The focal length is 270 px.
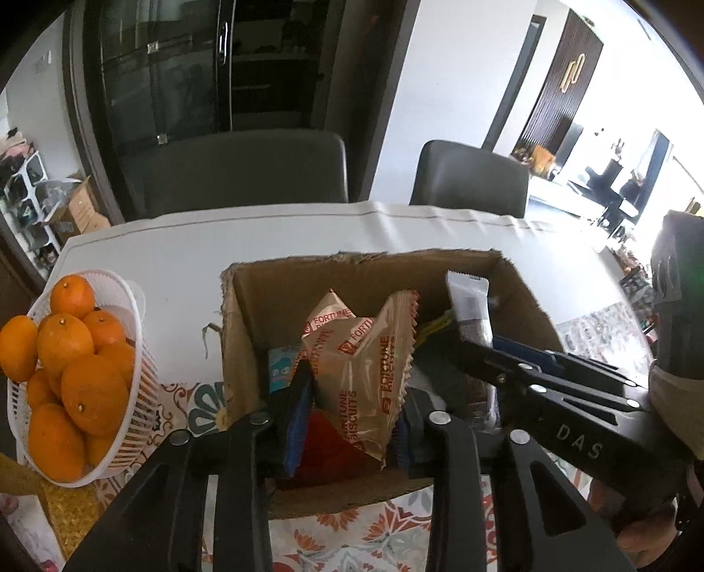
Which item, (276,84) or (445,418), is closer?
(445,418)

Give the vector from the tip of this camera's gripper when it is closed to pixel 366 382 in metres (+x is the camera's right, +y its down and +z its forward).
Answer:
(0.006, -0.006, -0.039)

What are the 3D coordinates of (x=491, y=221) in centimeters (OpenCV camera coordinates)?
(31.6, -17.3, 52.4)

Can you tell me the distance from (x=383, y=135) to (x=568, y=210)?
2650mm

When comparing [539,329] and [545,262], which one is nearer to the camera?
[539,329]

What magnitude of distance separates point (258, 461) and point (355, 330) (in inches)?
2.41

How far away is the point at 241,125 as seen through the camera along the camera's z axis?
6.987 feet

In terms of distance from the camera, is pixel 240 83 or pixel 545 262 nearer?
pixel 545 262

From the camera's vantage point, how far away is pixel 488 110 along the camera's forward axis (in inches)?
40.73

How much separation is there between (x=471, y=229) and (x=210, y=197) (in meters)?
0.49

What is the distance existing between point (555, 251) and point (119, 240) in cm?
94.3

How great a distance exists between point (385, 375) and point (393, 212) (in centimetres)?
43.2

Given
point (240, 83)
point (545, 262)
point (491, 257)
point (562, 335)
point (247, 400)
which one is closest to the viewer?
point (247, 400)

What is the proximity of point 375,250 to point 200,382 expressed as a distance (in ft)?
1.00

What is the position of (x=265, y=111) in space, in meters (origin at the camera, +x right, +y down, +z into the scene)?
(-0.921, -2.058, 2.348)

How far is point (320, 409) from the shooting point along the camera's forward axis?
0.350 ft

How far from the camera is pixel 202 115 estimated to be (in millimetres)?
907

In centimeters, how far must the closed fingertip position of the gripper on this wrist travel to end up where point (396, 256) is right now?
9.5

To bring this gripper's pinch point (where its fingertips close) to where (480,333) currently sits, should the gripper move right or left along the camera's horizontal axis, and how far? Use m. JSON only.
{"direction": "right", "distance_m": 0.082}

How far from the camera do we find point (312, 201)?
451 millimetres

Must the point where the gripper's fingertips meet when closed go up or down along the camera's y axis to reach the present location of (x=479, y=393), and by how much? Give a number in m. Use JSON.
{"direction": "down", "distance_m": 0.026}

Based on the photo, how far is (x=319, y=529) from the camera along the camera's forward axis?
0.622ft

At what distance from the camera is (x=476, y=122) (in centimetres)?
110.6

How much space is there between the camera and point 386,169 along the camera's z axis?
130.7cm

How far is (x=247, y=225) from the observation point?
0.40m

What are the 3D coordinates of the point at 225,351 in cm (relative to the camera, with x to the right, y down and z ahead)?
(-6.4, 2.7, 12.8)

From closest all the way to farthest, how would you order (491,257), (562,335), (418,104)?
(491,257), (562,335), (418,104)
